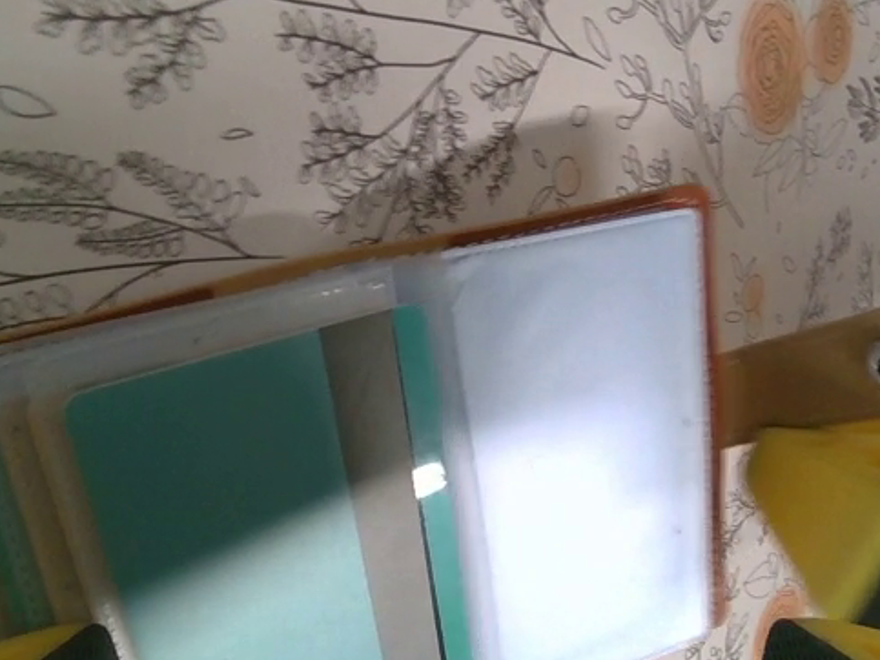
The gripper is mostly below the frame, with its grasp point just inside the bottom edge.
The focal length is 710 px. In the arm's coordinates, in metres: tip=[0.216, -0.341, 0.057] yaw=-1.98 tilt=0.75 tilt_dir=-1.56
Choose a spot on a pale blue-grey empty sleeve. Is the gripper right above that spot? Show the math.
Pale blue-grey empty sleeve: pixel (574, 485)
Spot straight below the gripper: (332, 590)
Gap right in the image ~ 0.051 m
Gap up in the image ~ 0.009 m
Image right, in the arm's axes = (cos(yaw), sin(yaw)) = (cos(-1.98), sin(-1.98)) = (-0.398, -0.917)
Image up, in the arm's axes = (-sin(yaw), cos(yaw)) = (0.917, -0.398)
Move = gap right * image right + gap up * image up = 0.051 * (-0.398, -0.917) + 0.009 * (0.917, -0.398) = (-0.012, -0.050) m
Goal = tip + move = (0.216, -0.341) + (-0.012, -0.050) = (0.204, -0.391) m
Distance to move = sqrt((-0.012)**2 + (-0.050)**2) = 0.051 m
Lined up (within 0.02 m)? 0.051 >= 0.02, so no
